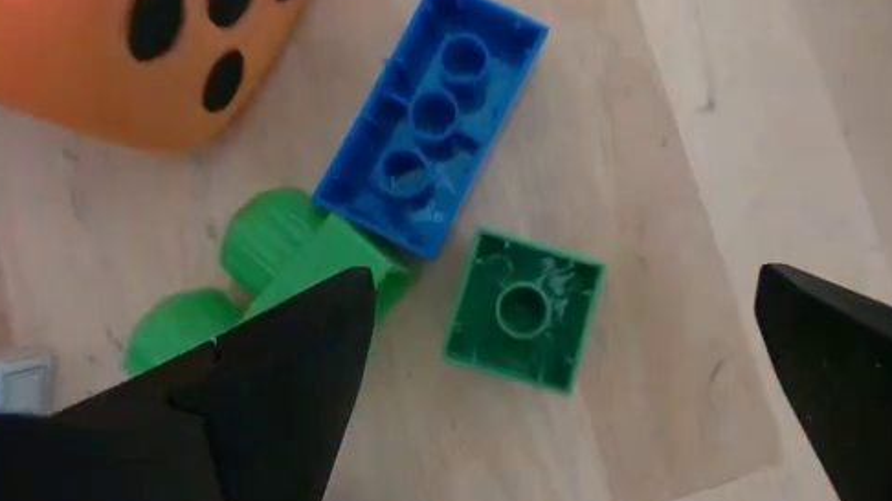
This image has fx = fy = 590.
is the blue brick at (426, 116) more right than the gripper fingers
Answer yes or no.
No.
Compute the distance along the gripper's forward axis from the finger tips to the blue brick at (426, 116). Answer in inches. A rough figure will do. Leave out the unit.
2
